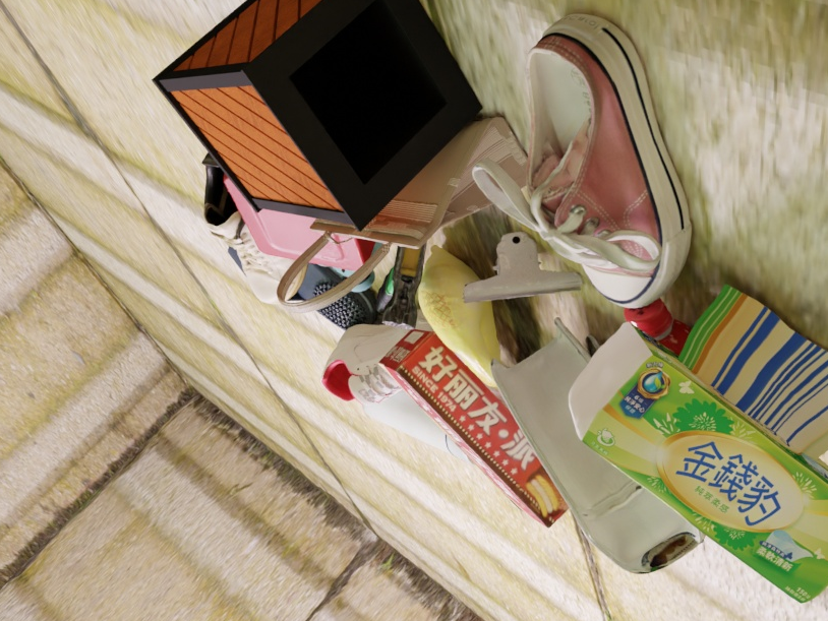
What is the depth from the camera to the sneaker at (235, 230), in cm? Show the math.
Edge pixels: (203, 160), (305, 277)
Physical size parallel to the image plane ≈ 17.8 cm
Size in pixels = sqrt((305 - 203)^2 + (277 - 160)^2) = 155 px
Focal length ≈ 930 px
Distance = focal length * physical size / size in pixels = 930 * 17.8 / 155 = 106.8 cm
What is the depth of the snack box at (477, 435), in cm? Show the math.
Edge pixels: (399, 340), (566, 511)
Physical size parallel to the image plane ≈ 25.6 cm
Size in pixels = sqrt((566 - 399)^2 + (511 - 340)^2) = 239 px
Distance = focal length * physical size / size in pixels = 930 * 25.6 / 239 = 99.6 cm
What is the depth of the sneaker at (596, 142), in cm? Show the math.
Edge pixels: (568, 15), (638, 308)
Physical size parallel to the image plane ≈ 19.7 cm
Size in pixels = sqrt((638 - 568)^2 + (308 - 15)^2) = 301 px
Distance = focal length * physical size / size in pixels = 930 * 19.7 / 301 = 60.9 cm
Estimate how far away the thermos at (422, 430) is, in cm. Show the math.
Edge pixels: (362, 407), (466, 455)
Physical size parallel to the image plane ≈ 14.6 cm
Size in pixels = sqrt((466 - 362)^2 + (455 - 407)^2) = 115 px
Distance = focal length * physical size / size in pixels = 930 * 14.6 / 115 = 118.1 cm
